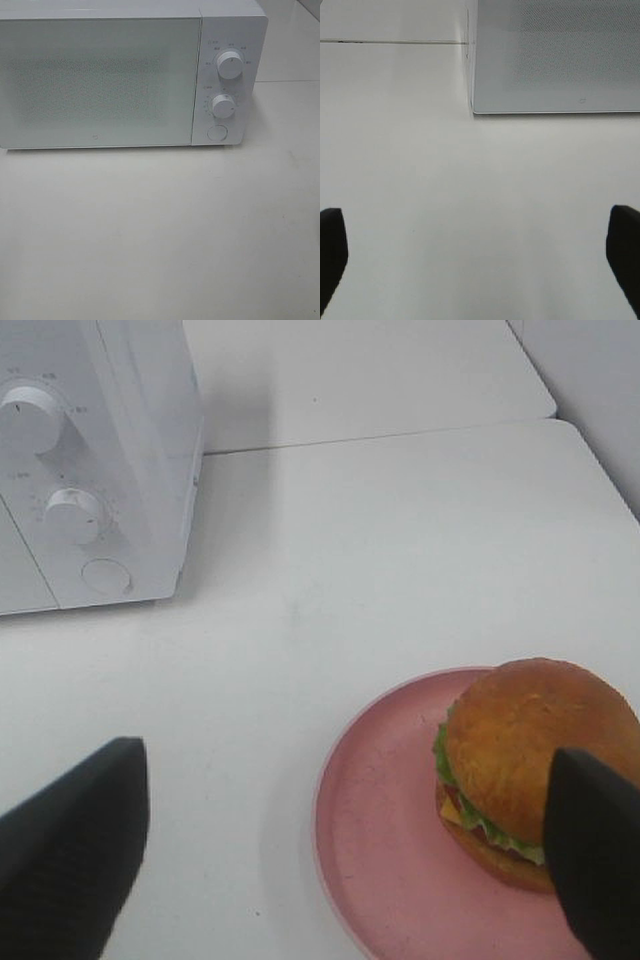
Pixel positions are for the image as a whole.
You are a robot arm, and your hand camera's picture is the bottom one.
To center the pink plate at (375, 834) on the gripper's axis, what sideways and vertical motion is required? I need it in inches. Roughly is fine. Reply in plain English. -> Just 1 in to the right and 7 in down.
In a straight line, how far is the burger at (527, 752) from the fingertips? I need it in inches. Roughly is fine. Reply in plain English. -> It measures 8 in.
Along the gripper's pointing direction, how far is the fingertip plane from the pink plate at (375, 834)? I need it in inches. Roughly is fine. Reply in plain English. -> 9 in or so.
